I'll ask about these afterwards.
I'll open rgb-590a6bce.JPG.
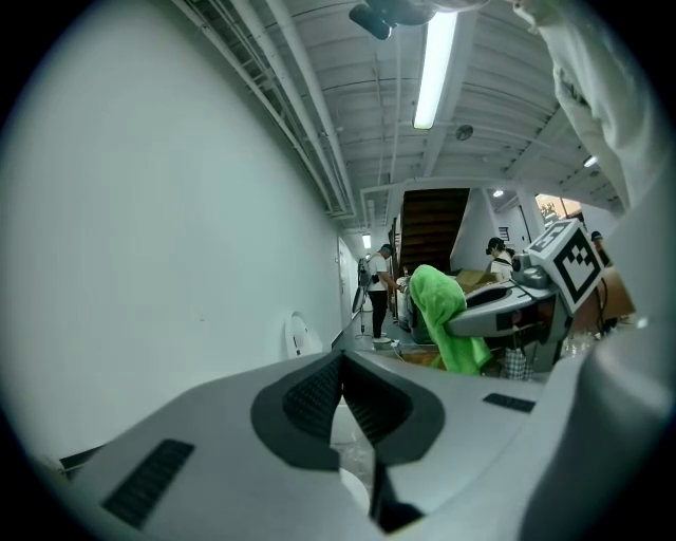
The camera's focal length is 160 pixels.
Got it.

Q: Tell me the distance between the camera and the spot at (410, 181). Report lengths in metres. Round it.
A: The camera is 1.9 m from the spot at (410, 181).
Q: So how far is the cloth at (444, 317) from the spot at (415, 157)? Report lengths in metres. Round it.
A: approx 2.4 m
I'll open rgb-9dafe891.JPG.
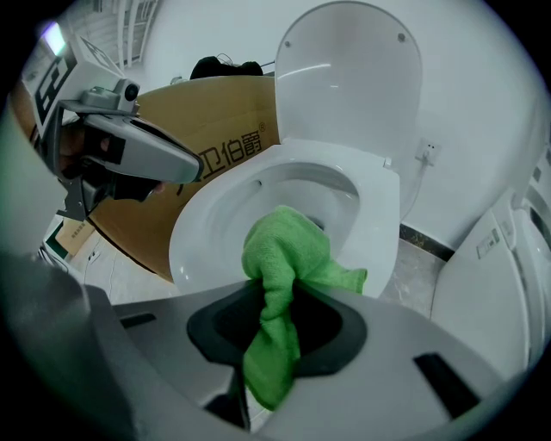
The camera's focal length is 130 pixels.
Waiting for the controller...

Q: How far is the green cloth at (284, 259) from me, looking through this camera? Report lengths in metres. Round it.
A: About 0.1 m from the camera.
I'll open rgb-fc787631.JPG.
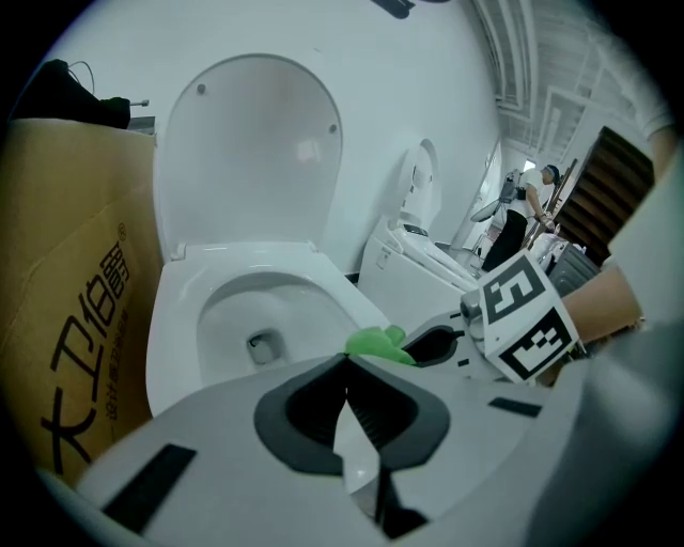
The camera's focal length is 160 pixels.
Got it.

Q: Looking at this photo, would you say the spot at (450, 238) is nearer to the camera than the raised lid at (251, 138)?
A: No.
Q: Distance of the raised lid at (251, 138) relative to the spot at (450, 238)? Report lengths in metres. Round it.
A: My estimate is 2.5 m.
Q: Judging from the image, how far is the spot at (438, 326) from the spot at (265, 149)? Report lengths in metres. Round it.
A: I'd say 0.4 m.
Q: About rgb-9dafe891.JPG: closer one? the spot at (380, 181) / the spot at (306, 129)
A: Going with the spot at (380, 181).
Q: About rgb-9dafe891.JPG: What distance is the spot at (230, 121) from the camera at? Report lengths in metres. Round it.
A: Around 0.3 m.
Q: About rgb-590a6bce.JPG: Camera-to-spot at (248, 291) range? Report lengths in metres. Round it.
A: It's about 0.8 m away.
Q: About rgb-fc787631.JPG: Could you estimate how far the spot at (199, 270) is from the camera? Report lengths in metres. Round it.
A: Close to 0.2 m.
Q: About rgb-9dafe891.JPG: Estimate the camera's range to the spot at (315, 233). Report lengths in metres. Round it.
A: Its depth is about 0.1 m.
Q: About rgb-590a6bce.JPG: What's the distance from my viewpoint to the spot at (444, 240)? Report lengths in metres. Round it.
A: It's about 2.9 m away.
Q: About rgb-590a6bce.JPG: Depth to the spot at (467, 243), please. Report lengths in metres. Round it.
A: Close to 2.5 m.
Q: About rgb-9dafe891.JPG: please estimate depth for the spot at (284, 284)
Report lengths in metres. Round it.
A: I'd say 0.1 m.
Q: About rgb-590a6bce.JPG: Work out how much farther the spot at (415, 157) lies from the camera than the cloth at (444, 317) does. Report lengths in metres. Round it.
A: About 1.6 m further away.
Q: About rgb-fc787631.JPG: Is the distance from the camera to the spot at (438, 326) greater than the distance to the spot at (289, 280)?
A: No.
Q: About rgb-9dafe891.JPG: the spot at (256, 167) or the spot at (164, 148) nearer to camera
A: Should be the spot at (164, 148).
